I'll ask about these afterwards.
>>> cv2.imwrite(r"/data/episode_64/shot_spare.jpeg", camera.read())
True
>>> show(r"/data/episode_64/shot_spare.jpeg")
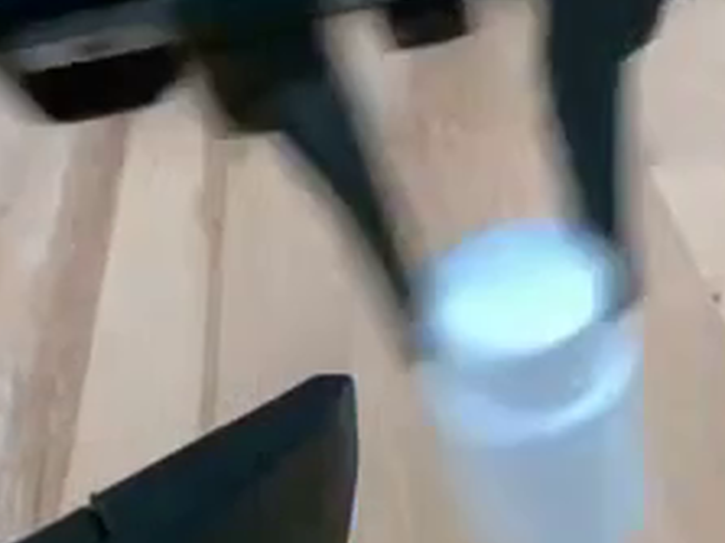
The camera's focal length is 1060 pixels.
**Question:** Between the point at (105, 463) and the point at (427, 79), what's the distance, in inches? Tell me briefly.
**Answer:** They're about 10.5 inches apart.

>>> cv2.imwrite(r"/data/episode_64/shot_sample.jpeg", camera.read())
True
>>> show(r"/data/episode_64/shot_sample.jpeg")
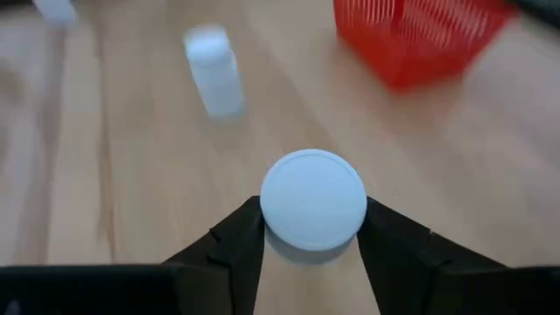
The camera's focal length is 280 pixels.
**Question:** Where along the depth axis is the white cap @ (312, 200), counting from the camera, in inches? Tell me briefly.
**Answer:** The depth is 3.6 inches.

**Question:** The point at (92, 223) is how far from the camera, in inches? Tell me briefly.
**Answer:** 8.5 inches, roughly.

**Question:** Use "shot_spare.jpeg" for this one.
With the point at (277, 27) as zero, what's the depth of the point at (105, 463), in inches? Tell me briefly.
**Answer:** The point at (105, 463) sits 6.5 inches further back.

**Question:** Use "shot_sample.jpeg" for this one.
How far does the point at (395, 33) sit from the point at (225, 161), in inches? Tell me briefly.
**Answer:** 10.5 inches

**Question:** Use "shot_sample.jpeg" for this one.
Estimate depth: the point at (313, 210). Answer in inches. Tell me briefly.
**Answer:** Maybe 3.5 inches.

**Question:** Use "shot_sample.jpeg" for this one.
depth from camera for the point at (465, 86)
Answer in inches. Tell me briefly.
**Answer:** It's roughly 11.2 inches from the lens.

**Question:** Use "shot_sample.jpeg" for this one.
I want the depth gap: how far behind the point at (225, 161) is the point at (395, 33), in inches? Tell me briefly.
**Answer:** About 4.1 inches further away.

